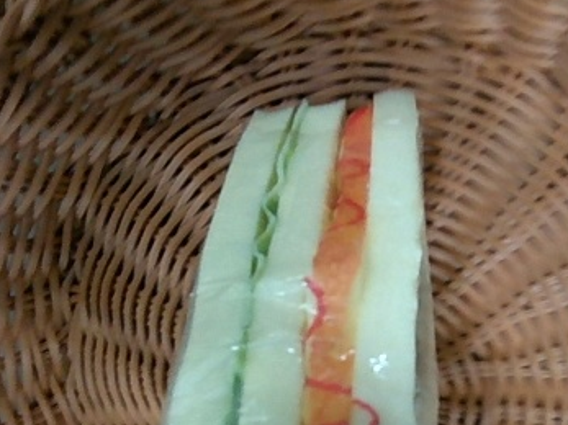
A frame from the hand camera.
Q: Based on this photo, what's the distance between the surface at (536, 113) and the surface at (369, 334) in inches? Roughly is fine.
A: 4 inches.
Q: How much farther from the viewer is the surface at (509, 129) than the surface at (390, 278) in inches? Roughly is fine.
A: 2 inches.
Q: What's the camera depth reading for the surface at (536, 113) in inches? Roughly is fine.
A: 7 inches.
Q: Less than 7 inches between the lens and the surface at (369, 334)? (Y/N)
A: Y.
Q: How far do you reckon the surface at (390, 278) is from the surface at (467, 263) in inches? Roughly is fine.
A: 3 inches.
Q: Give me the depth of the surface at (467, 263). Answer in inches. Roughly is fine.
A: 7 inches.
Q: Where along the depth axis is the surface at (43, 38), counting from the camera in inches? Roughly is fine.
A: 7 inches.
